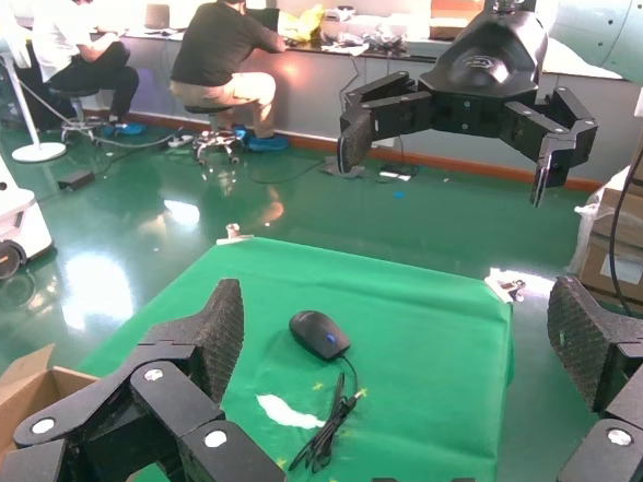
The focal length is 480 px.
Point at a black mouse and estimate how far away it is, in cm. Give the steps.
Location: (319, 334)
Opposite edges: (297, 313), (339, 355)
Size in pixels = sqrt((339 - 297)**2 + (355 - 313)**2) = 59 px
True size ~ 9.5 cm
Distance from the camera = focal length * true size / size in pixels = 480 * 9.5 / 59 = 77.3 cm
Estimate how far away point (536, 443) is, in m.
1.48
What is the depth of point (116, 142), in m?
3.50
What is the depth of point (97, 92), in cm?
354.0
